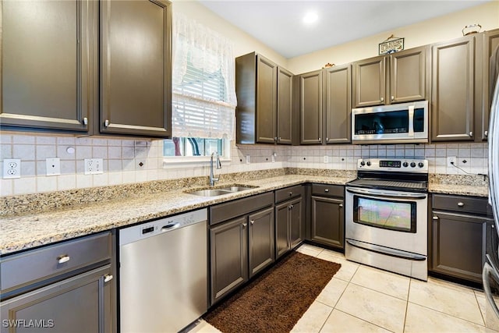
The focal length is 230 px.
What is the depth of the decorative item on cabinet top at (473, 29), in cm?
237.5
